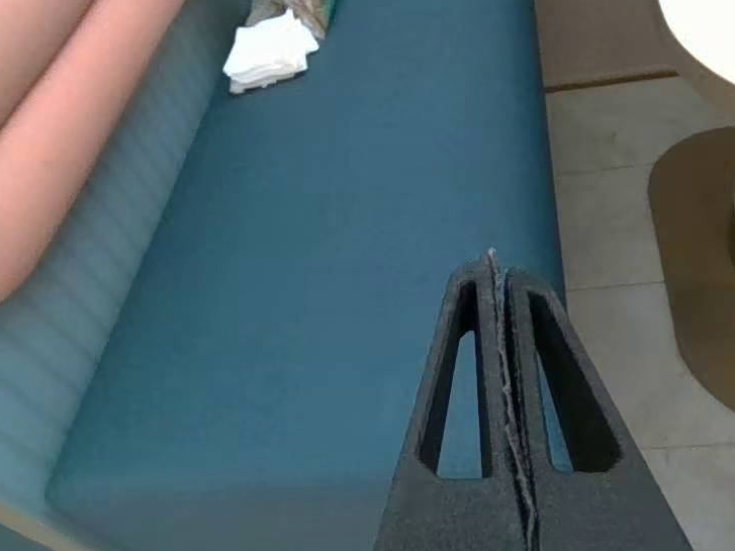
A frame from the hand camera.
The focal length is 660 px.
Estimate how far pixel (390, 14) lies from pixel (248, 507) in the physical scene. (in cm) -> It's about 81.5 centimeters.
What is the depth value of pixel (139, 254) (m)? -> Pixel (139, 254) sits about 0.852 meters away.
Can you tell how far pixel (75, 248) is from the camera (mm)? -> About 748 millimeters.
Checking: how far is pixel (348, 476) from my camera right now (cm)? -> Somewhere near 57.5 centimeters.
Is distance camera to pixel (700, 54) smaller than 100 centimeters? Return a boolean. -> true
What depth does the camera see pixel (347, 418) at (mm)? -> Roughly 621 millimeters.
